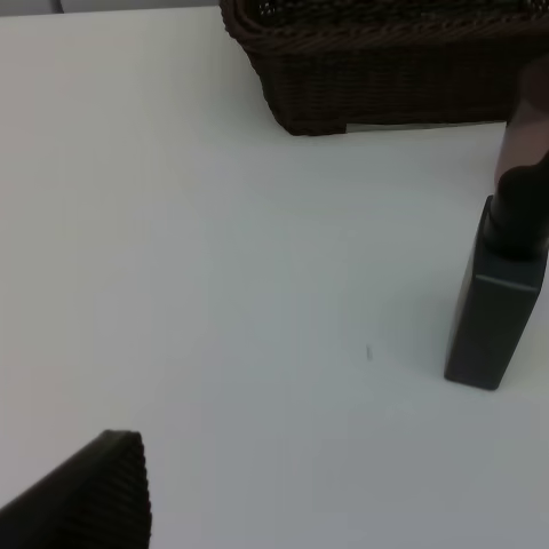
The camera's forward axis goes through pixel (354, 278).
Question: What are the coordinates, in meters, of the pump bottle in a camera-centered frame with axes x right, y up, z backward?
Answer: (0.071, -0.010, -0.334)

